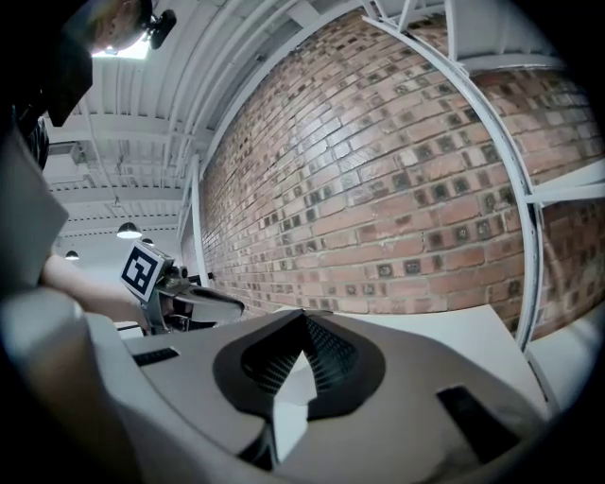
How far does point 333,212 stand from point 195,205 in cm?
178.0

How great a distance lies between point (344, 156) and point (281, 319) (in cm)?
52.7

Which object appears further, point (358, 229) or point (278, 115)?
point (278, 115)

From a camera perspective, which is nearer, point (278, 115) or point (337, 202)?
point (337, 202)

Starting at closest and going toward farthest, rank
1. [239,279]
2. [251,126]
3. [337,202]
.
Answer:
[337,202] < [251,126] < [239,279]

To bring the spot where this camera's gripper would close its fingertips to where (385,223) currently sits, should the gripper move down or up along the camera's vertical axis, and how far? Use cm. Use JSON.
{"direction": "up", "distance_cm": 10.1}

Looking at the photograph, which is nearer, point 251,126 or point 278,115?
point 278,115

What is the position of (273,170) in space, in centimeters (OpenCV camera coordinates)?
(-15.6, -36.4, 69.9)

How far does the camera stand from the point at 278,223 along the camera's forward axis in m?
0.698

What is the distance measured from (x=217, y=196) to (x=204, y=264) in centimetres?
78.8

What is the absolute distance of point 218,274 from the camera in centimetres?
143.8

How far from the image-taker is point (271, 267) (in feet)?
2.504

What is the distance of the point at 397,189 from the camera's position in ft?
1.173

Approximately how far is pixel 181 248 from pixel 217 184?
3.898 m

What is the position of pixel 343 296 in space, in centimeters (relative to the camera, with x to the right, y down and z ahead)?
(14.9, 20.9, 49.7)

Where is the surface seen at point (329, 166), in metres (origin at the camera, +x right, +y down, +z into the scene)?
(0.097, -0.272, 0.493)

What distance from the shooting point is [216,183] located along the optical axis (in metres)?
1.329

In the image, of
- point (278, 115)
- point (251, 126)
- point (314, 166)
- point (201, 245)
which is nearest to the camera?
point (314, 166)

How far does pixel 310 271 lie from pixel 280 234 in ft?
0.785

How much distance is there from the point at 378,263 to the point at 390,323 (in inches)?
7.38

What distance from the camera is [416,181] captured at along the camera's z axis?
0.320 m

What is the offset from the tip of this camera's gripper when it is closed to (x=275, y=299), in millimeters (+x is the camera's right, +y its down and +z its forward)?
(-151, 285, 662)

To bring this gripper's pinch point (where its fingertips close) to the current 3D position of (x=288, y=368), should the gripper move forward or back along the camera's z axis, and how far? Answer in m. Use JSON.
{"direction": "back", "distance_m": 0.025}

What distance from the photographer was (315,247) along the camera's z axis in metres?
0.565

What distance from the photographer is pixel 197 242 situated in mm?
1447

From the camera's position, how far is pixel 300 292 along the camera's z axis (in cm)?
63.8

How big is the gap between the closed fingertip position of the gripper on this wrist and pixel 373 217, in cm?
39.7
